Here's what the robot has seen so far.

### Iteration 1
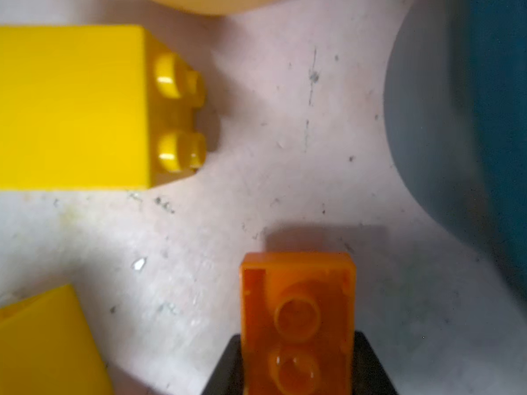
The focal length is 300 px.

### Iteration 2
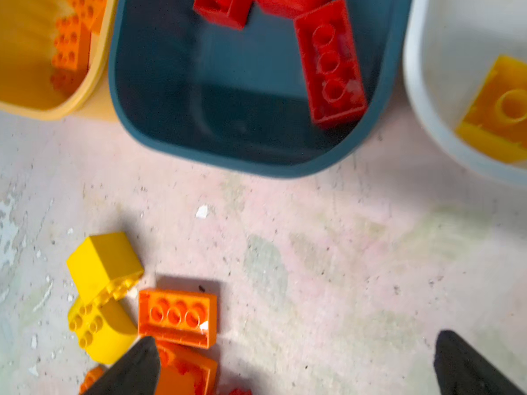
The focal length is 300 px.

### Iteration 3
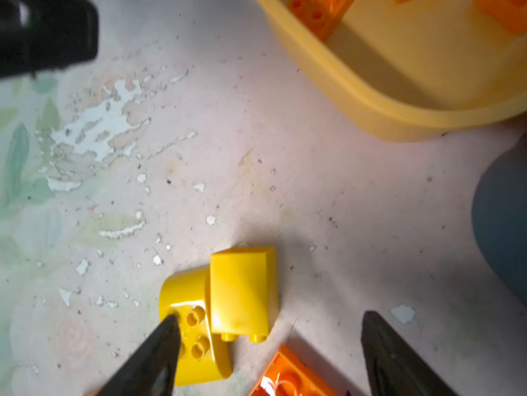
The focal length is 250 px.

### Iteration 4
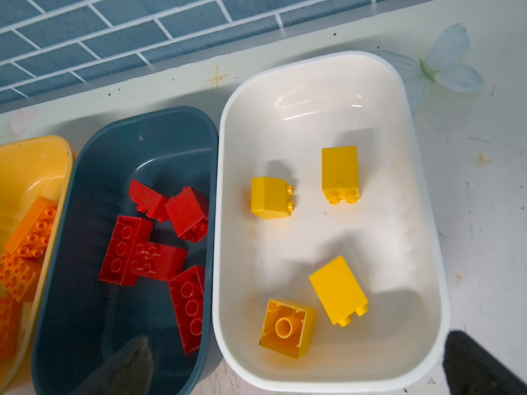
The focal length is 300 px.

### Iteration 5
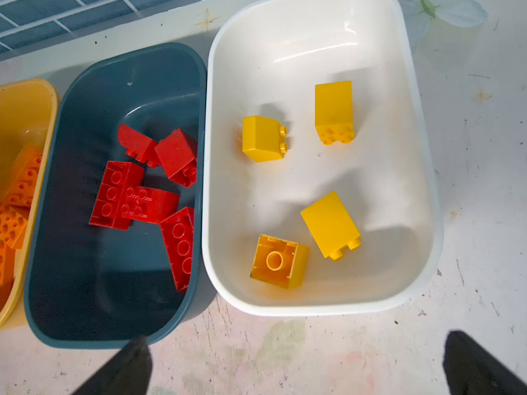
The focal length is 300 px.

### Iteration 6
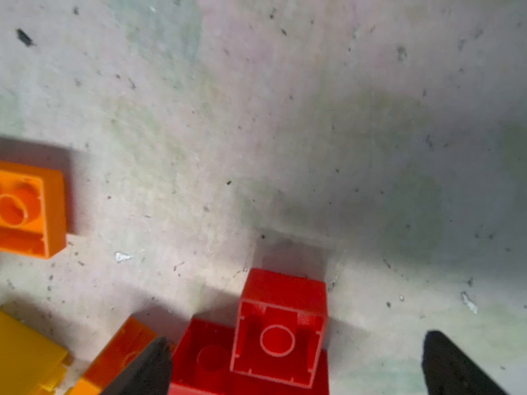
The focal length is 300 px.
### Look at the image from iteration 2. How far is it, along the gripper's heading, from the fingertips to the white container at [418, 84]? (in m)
0.061

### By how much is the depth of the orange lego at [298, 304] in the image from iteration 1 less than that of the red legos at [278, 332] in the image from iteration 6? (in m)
0.032

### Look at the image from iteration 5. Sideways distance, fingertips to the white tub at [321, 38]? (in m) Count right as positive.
0.033

